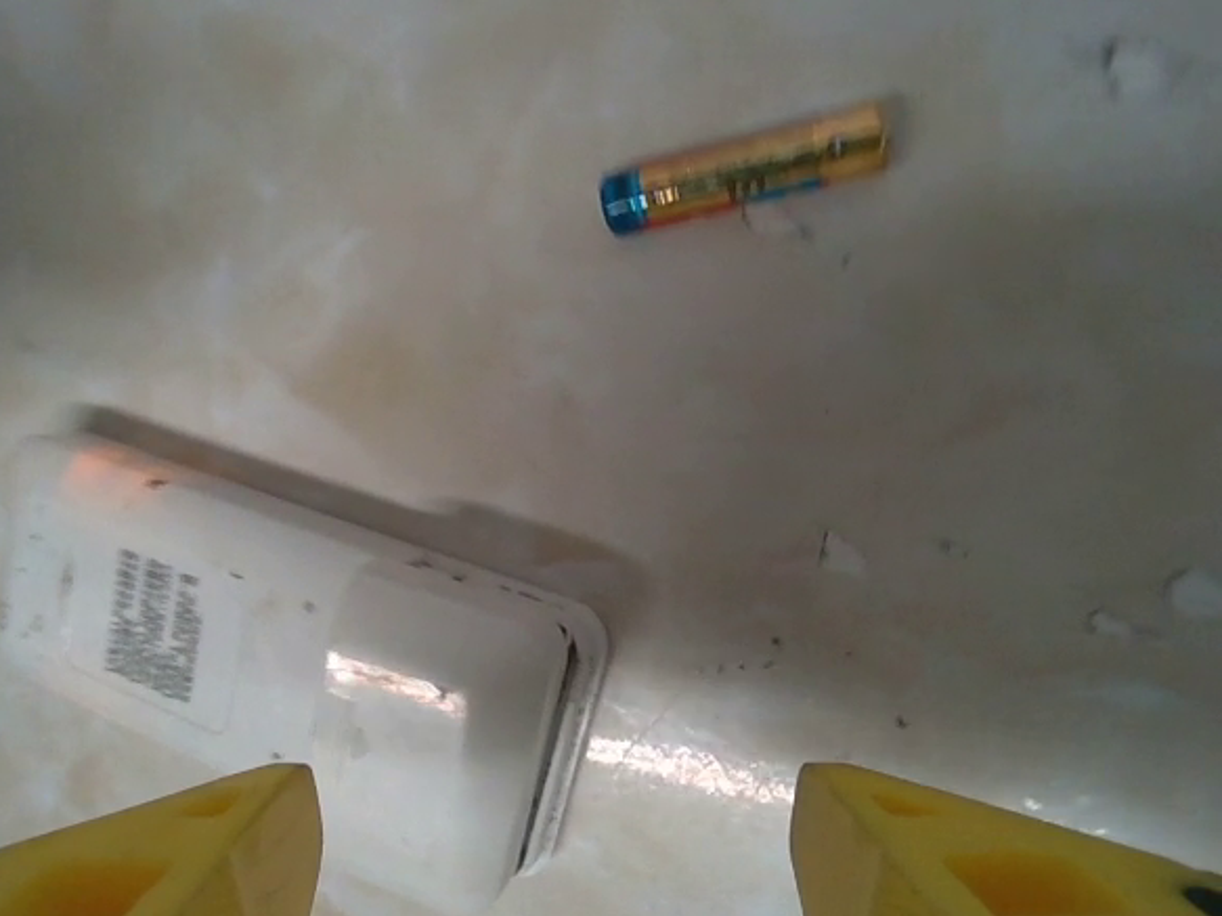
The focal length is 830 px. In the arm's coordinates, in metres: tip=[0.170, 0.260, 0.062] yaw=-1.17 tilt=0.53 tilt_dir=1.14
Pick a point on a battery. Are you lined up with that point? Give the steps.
Battery: pixel (837, 147)
Going straight down, the gripper lands at: (665, 679)
Error right in the image ≈ 0.027 m
Error up in the image ≈ 0.083 m
Image right, in the arm's axes = (cos(yaw), sin(yaw)) = (cos(-1.17), sin(-1.17)) = (0.390, -0.921)
Image up, in the arm's axes = (-sin(yaw), cos(yaw)) = (0.921, 0.390)
Move = error right × image right + error up × image up = 0.027 × (0.390, -0.921) + 0.083 × (0.921, 0.390) = (0.087, 0.008) m
Goal = tip + move = (0.170, 0.260) + (0.087, 0.008) = (0.257, 0.268) m
Distance to move = √(0.087² + 0.008²) = 0.087 m
Lined up (within 0.02 m)? 0.087 ≥ 0.02, so no
